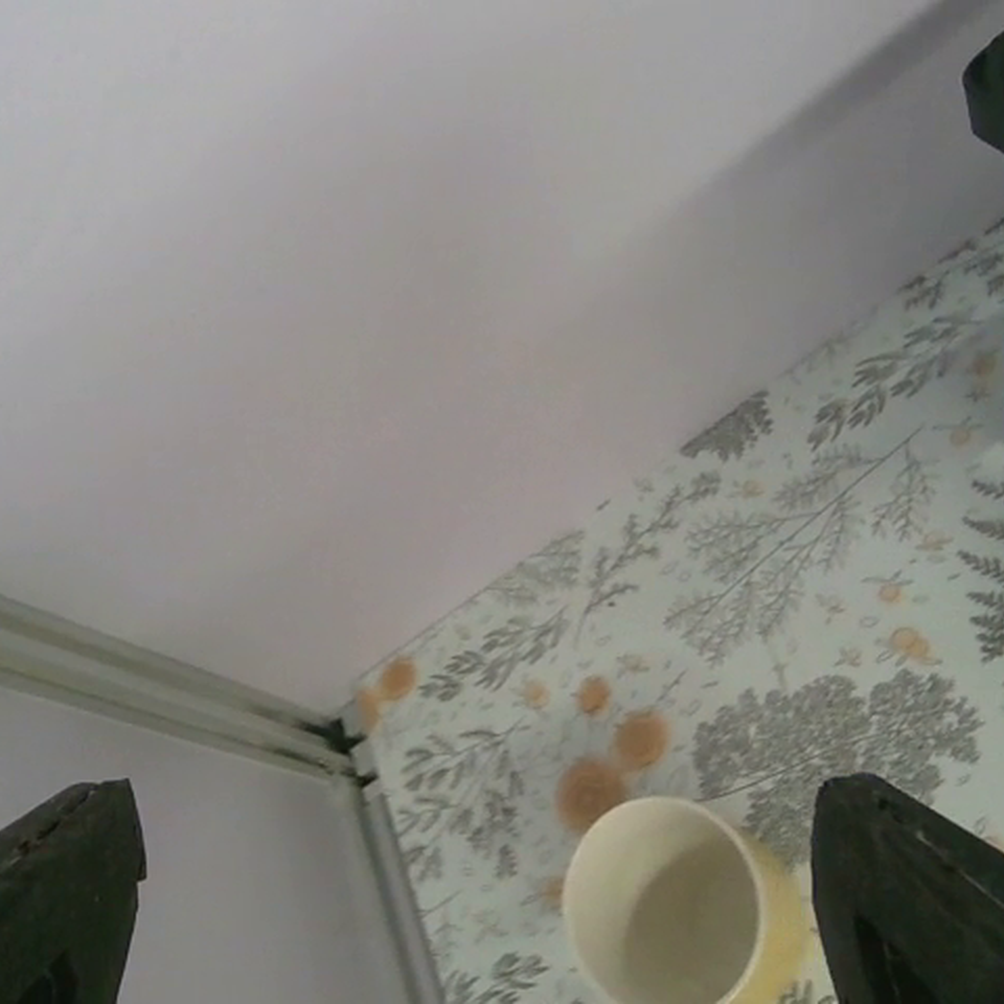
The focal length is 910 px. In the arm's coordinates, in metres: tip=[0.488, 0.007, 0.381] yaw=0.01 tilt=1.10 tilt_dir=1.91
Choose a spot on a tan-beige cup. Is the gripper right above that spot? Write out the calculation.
Tan-beige cup: at (680, 900)
Where the gripper would land: (974, 1002)
Error right in the picture ≈ -0.100 m
Error up in the picture ≈ 0.041 m
Picture right, in the arm's axes = (cos(yaw), sin(yaw)) = (cos(0.01), sin(0.01)) = (1.000, 0.010)
Picture up, in the arm's axes = (-sin(yaw), cos(yaw)) = (-0.010, 1.000)
Move = error right × picture right + error up × picture up = -0.100 × (1.000, 0.010) + 0.041 × (-0.010, 1.000) = (-0.100, 0.040) m
Goal = tip + move = (0.488, 0.007) + (-0.100, 0.040) = (0.388, 0.047) m
Length of the move = √((-0.100)² + 0.040²) = 0.108 m
Lined up (within 0.02 m)? 0.108 ≥ 0.02, so no
